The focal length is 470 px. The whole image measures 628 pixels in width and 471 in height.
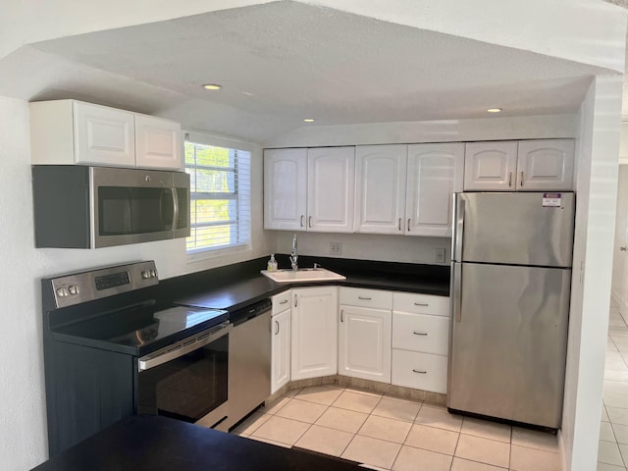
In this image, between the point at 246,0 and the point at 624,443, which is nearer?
the point at 246,0

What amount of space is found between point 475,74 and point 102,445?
82.1 inches

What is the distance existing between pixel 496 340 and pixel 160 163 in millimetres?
2416

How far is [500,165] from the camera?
349 centimetres

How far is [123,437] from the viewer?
1.53m

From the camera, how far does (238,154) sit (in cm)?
401

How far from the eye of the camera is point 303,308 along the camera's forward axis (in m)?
3.65

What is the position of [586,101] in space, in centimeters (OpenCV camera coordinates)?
(149, -73, 259)

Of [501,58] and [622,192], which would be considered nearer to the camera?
[501,58]

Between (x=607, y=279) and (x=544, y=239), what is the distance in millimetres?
809

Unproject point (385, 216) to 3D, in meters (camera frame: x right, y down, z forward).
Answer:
(0.58, -0.16, 3.86)

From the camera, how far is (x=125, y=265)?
272 cm

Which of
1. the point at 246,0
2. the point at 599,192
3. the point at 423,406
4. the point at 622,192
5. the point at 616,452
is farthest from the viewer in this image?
the point at 622,192

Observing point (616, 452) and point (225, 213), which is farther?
point (225, 213)

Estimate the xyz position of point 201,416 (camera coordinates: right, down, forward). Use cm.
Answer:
(-62, 100, 261)

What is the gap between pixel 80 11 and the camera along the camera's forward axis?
1684 mm

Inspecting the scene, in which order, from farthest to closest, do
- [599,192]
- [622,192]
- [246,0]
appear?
1. [622,192]
2. [599,192]
3. [246,0]

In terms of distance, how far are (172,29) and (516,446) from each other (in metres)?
3.02

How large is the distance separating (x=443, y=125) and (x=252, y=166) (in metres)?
1.62

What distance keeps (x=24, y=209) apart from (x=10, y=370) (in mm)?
754

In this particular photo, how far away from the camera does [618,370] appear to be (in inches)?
169

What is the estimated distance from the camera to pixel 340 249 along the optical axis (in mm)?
4324

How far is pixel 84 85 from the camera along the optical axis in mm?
2281
